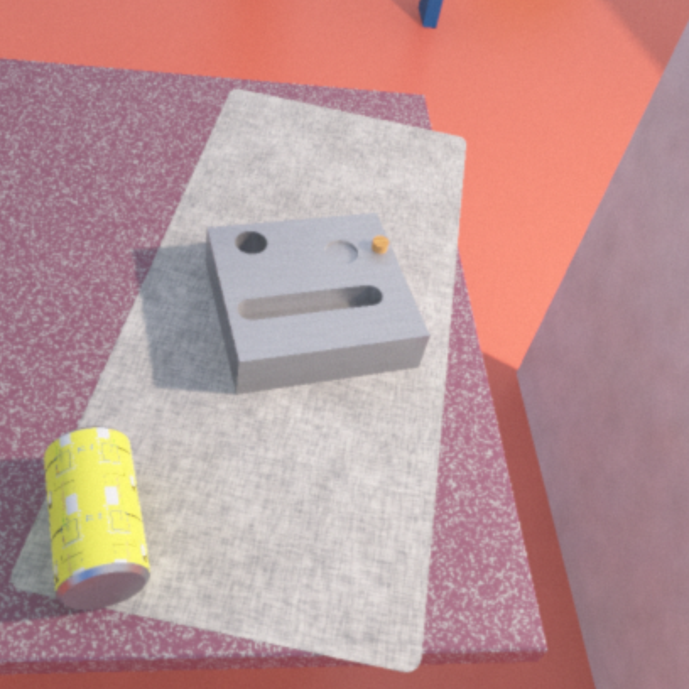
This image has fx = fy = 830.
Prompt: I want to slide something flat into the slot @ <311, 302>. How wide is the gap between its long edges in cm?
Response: About 2.7 centimeters

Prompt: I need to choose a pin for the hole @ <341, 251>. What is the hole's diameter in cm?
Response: About 3.4 centimeters

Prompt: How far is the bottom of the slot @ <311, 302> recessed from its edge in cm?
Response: About 2.3 centimeters

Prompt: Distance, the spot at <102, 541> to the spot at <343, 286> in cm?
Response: About 33.2 centimeters

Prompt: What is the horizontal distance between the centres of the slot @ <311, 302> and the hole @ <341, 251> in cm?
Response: About 7.7 centimeters

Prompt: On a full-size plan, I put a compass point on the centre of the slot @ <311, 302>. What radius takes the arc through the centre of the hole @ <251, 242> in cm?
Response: About 9.6 centimeters

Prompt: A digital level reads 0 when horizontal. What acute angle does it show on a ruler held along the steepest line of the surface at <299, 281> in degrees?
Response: About 0 deg

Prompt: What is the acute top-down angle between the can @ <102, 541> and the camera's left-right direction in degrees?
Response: About 73 deg

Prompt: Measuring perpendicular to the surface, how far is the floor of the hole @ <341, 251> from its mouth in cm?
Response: About 0.5 centimeters

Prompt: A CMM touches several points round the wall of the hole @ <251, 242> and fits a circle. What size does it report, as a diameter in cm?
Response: About 3.3 centimeters

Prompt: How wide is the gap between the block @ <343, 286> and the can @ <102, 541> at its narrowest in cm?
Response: About 11.4 centimeters

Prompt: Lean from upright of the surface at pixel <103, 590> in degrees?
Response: About 0 deg

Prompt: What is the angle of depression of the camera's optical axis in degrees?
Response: About 51 deg

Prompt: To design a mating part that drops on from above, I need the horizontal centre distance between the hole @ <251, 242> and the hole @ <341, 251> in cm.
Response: About 9.2 centimeters

